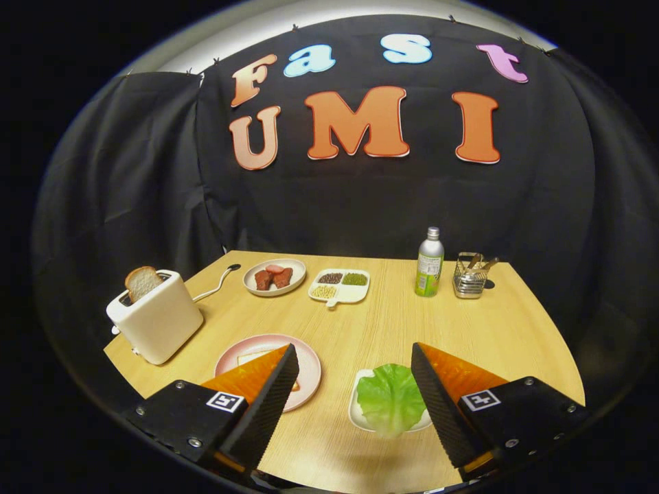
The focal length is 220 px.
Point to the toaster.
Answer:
[154,322]

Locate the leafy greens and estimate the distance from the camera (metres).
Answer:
(390, 398), 0.262 metres

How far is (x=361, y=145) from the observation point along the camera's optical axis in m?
0.724

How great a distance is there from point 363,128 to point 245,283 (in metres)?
0.717

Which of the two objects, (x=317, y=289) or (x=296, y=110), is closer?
(x=317, y=289)

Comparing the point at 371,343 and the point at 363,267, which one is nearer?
the point at 371,343

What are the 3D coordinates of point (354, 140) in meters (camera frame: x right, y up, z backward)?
(0.078, 0.441, -0.723)

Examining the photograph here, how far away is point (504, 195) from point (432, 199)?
10.82 inches

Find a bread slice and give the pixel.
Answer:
(143,282)

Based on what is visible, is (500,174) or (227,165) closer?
(500,174)

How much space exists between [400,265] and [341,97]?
748 mm

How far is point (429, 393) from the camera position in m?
0.085

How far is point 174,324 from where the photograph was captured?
0.388m

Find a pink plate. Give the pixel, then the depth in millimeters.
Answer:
[309, 373], 334 millimeters

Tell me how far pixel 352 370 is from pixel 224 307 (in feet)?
1.375

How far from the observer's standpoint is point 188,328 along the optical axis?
0.432m

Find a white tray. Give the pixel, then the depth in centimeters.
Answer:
(356, 412), 24.9 centimeters

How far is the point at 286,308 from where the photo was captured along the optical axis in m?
0.563

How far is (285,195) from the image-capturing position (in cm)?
94.7

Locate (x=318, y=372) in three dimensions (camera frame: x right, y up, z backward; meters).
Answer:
(-0.026, -0.242, -0.328)

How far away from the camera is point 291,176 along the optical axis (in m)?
0.894

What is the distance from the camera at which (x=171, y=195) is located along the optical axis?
0.971 meters
